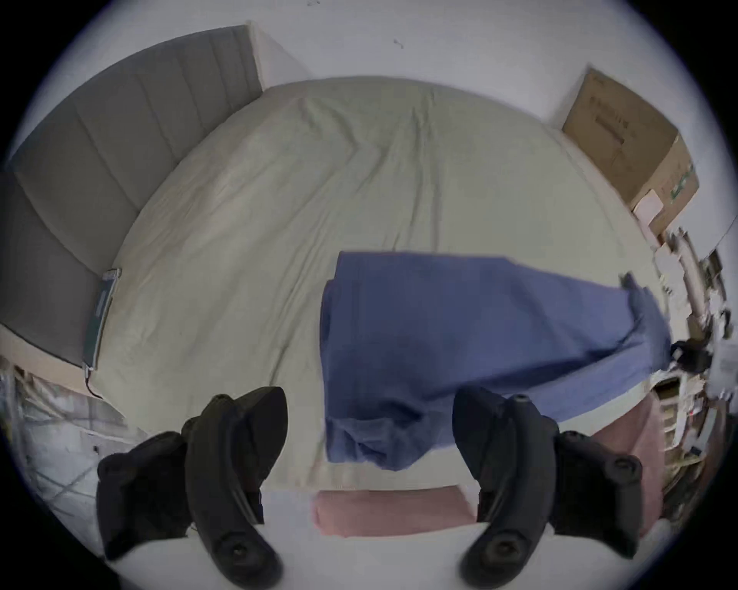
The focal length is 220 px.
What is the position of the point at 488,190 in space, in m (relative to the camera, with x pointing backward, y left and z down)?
(-0.259, -0.170, -0.150)

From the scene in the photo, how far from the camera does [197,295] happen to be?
0.180 m

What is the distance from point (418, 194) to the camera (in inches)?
9.48

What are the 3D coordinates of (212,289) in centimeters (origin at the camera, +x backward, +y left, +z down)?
(-18.3, 15.7, -0.6)

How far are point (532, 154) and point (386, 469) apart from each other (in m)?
0.636

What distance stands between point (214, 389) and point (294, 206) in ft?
0.677

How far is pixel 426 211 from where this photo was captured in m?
0.230

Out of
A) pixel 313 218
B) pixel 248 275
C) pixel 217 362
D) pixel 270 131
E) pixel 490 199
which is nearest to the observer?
pixel 217 362

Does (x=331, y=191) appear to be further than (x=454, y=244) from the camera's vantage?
Yes

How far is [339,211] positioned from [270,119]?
402 mm

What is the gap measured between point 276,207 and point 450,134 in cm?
35.5

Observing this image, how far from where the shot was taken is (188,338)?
0.161 metres

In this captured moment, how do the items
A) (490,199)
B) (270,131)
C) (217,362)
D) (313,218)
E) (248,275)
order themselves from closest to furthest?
(217,362), (248,275), (313,218), (490,199), (270,131)

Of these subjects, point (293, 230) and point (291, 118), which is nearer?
point (293, 230)

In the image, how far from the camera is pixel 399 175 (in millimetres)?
256

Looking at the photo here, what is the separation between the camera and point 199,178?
0.893 ft

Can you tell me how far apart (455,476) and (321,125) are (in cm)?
53.7

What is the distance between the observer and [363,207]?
228 mm

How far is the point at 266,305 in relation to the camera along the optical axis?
0.178 m

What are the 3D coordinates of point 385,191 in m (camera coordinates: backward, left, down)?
(-0.241, -0.019, -0.124)

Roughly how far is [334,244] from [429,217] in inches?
4.28

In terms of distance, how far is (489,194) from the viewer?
0.836 ft

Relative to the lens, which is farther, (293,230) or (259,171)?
(259,171)
